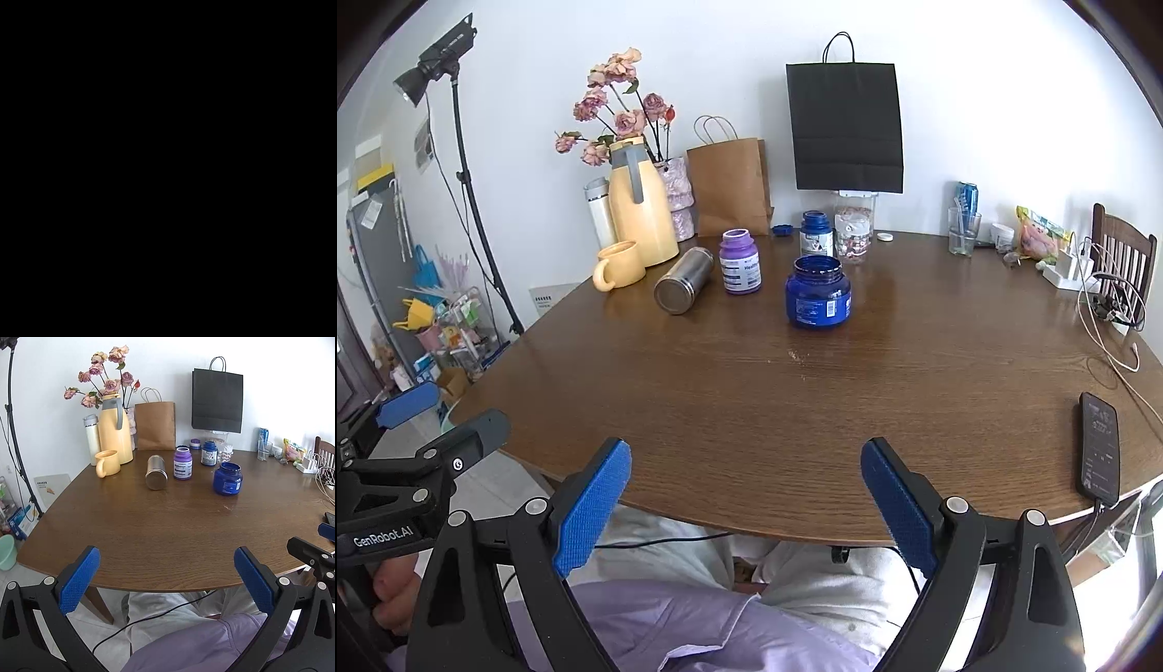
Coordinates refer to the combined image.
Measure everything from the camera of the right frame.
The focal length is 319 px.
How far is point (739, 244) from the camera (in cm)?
47.2
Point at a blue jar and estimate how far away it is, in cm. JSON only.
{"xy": [818, 299], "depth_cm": 37.6}
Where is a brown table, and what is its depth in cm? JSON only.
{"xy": [801, 392], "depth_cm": 32.4}
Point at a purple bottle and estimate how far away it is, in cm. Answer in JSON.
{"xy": [741, 262], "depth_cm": 48.2}
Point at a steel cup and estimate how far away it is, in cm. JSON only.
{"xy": [683, 280], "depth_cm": 45.8}
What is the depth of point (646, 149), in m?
0.640
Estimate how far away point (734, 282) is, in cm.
50.2
